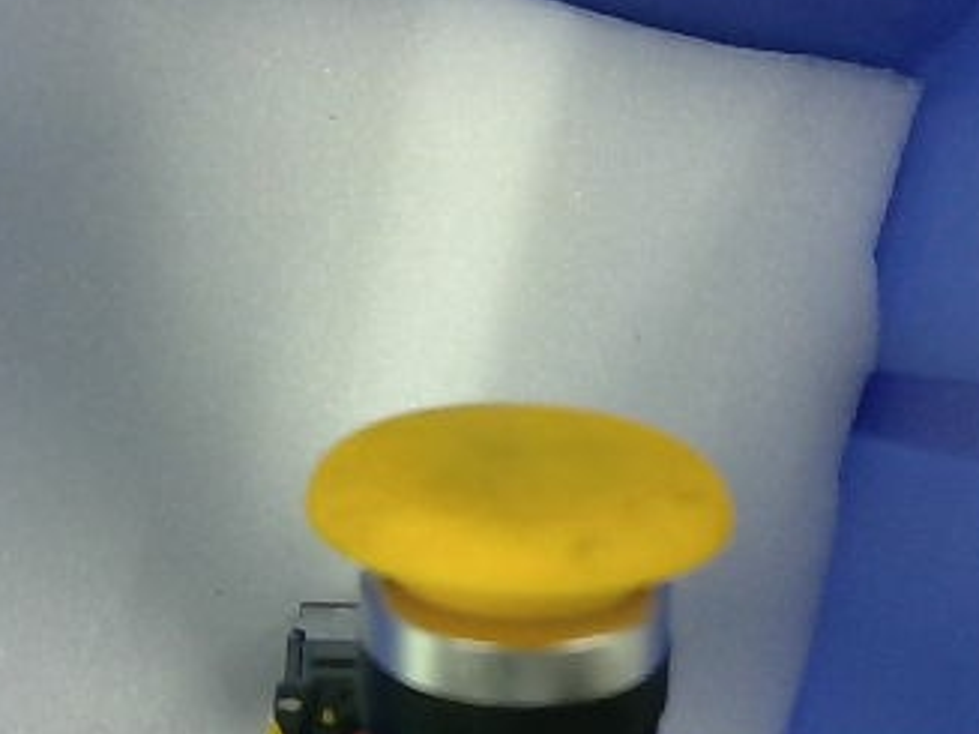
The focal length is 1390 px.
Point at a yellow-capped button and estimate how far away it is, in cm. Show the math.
Pixel: (504, 513)
Endpoints: (309, 513), (732, 513)
Size in the image = 732 − 309 = 423 px
True size ≈ 4.4 cm
Distance from the camera = focal length × true size / size in the image = 1390 × 4.4 / 423 = 14.5 cm
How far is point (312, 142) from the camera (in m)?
0.233
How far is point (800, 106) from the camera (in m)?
0.242
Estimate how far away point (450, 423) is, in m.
0.159
